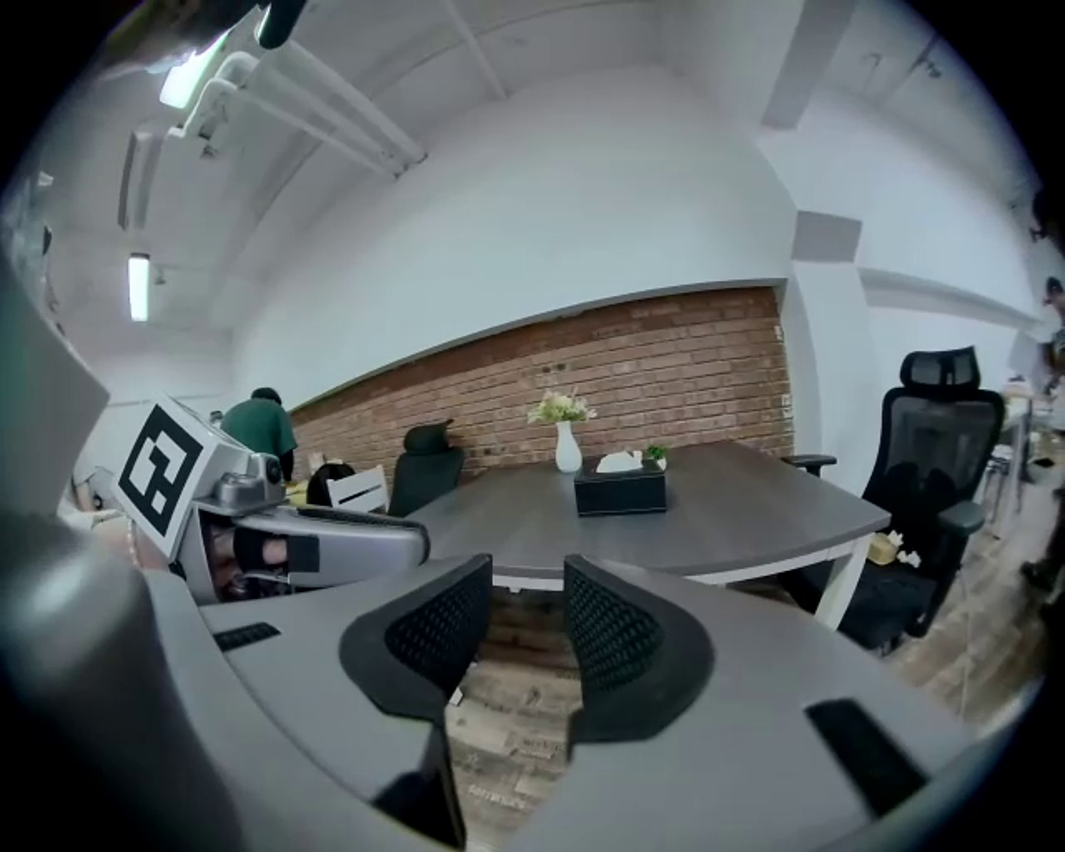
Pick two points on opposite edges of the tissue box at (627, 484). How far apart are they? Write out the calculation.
Physical span ~ 20.2 cm
Edge pixels: (574, 487), (664, 483)
Span in the image = sqrt((664 - 574)**2 + (487 - 483)**2) = 90 px
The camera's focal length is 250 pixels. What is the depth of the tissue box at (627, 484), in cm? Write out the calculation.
Depth = focal length * physical span / span in the image = 250 * 20.2 / 90 = 56.1 cm
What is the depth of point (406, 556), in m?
0.127
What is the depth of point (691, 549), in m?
0.364
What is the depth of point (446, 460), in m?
1.095
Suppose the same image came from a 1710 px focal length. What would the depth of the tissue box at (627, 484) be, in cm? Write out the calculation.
Depth = focal length * physical span / span in the image = 1710 * 20.2 / 90 = 383.8 cm
